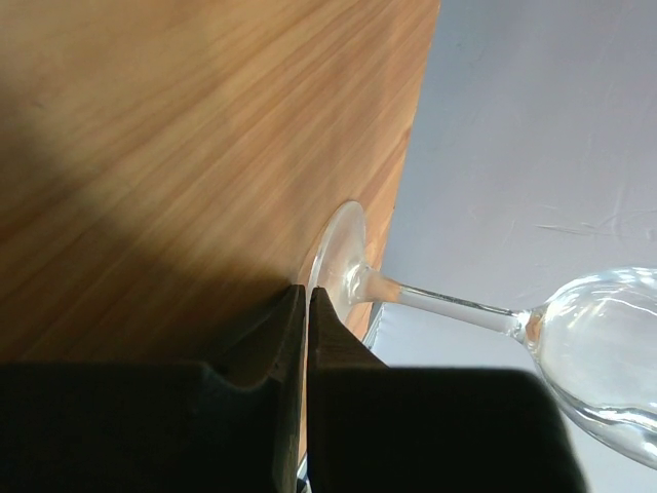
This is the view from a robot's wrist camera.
**Question:** how far away is pixel [170, 182] from the camera in this shot
Round it.
**Answer:** Roughly 7cm

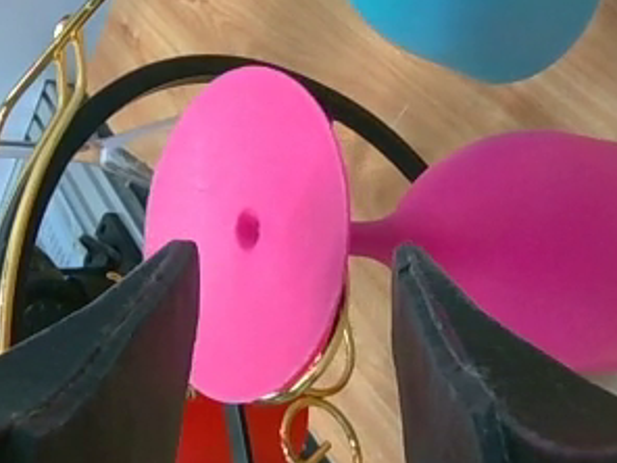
**Question:** how far away is pixel [488, 207] from the camera in this shot
Round it.
**Answer:** Roughly 22cm

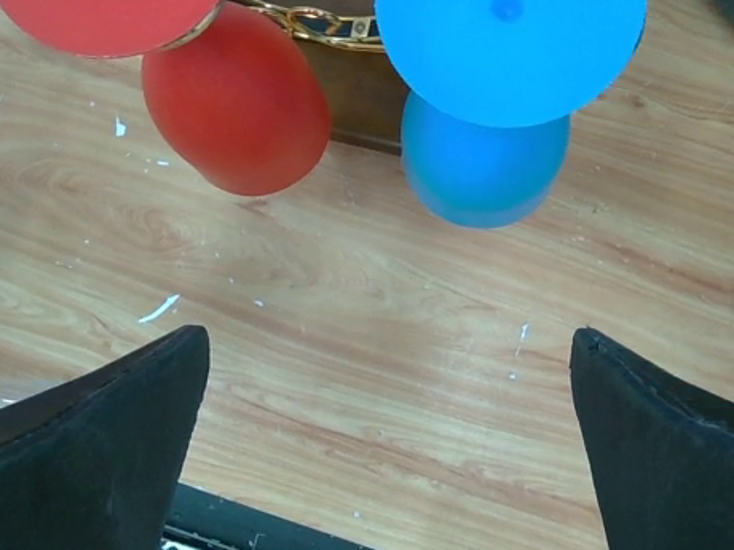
**Question:** how far away is pixel [15, 77] from the camera in this shot
Round it.
**Answer:** Roughly 48cm

